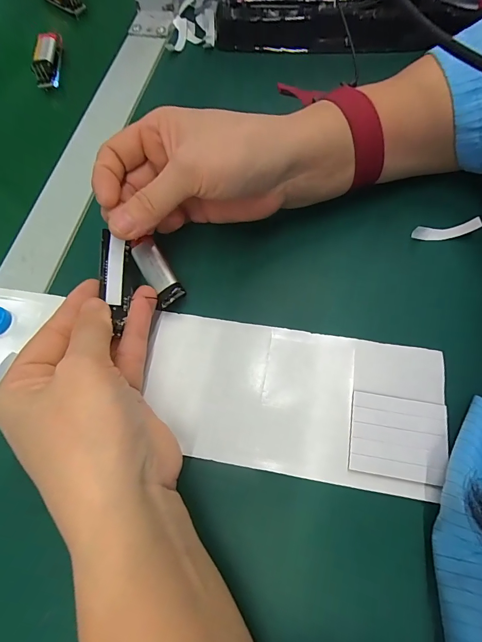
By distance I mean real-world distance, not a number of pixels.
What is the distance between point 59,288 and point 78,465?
143mm

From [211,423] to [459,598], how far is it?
12.7cm

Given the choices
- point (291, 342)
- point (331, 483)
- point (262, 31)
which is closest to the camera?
point (331, 483)

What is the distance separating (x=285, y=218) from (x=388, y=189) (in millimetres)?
74

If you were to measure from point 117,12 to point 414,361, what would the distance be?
1.418 ft

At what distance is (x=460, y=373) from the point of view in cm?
20.2

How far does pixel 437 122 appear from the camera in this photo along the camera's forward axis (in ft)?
0.673

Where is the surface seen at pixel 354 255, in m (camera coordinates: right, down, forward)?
(0.077, -0.044, 0.240)

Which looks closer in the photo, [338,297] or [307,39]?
[338,297]

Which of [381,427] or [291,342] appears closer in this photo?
[381,427]

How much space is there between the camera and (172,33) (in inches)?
13.44

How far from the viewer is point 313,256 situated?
0.240 meters

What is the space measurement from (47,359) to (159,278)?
0.076 m

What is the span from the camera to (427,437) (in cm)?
18.5

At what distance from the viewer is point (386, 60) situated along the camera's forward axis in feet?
1.042

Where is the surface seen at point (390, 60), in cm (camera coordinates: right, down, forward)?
(13.4, -23.3, 31.7)

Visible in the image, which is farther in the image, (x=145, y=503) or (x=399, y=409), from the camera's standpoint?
(x=399, y=409)

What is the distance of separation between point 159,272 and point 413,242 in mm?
168

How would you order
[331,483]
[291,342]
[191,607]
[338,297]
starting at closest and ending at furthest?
[191,607], [331,483], [291,342], [338,297]

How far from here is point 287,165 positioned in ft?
0.632

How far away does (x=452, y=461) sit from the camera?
6.35 inches

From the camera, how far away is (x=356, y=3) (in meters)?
0.308

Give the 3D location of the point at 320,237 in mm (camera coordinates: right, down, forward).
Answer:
(54, -56, 241)
